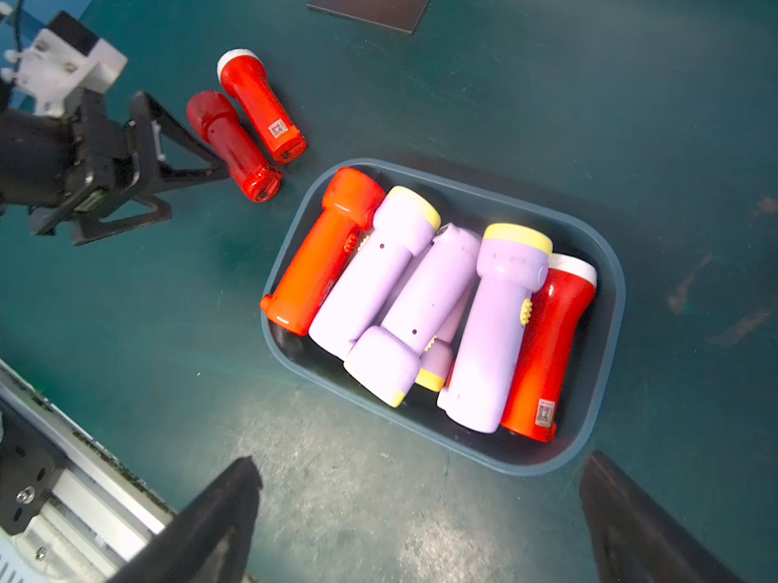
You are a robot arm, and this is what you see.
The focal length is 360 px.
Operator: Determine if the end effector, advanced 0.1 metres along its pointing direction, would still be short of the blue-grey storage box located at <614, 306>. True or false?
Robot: true
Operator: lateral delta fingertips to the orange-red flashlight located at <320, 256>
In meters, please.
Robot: Maybe 0.066 metres left.
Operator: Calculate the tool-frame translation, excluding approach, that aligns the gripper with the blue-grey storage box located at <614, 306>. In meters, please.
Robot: The gripper should go 0.134 metres right and 0.035 metres down.
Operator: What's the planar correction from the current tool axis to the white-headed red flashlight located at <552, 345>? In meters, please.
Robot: Move 0.098 metres right and 0.063 metres down.
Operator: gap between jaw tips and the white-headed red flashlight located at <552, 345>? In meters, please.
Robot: My estimate: 0.184 metres.
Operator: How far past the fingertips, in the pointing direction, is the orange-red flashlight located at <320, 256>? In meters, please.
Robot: Around 0.186 metres forward.
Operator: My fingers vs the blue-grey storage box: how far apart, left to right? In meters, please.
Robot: My estimate is 0.134 metres right.
